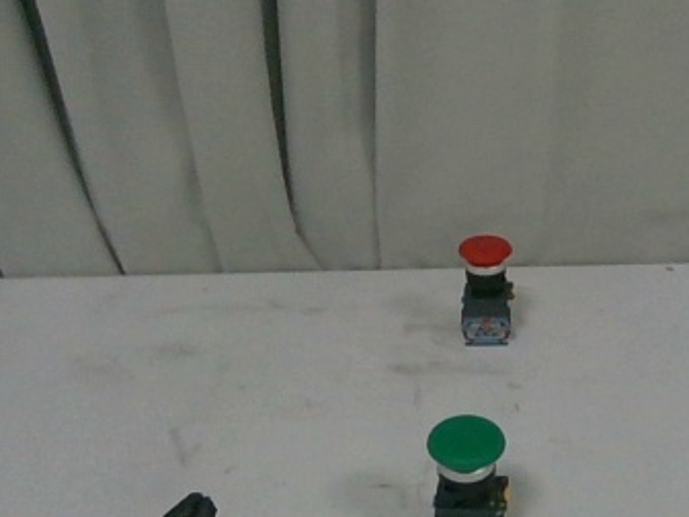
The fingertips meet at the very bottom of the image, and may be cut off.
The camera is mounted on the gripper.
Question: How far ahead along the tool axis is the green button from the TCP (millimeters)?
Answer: about 236 mm

